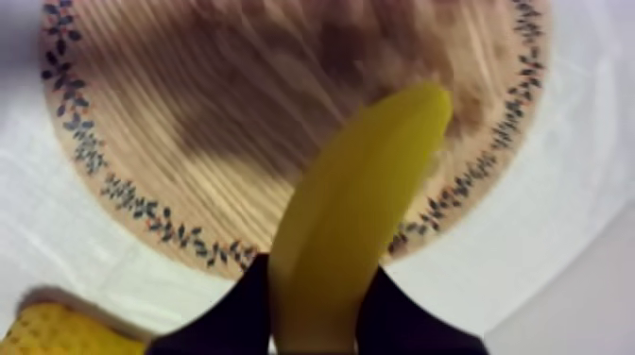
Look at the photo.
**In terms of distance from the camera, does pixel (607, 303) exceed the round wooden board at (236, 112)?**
yes

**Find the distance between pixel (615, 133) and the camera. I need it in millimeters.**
Along the camera's viewing axis, pixel (615, 133) is 258mm out.

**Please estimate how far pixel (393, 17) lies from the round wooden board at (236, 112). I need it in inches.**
A string stretched from pixel (393, 17) to the round wooden board at (236, 112) would measure 3.9in.

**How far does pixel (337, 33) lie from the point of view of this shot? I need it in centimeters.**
The range from the camera to pixel (337, 33) is 18.1cm.

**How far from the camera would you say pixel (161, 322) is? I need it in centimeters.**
The distance between the lens and pixel (161, 322) is 27.2cm.

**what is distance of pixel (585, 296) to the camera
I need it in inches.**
In this image, the depth of pixel (585, 296) is roughly 12.7in.

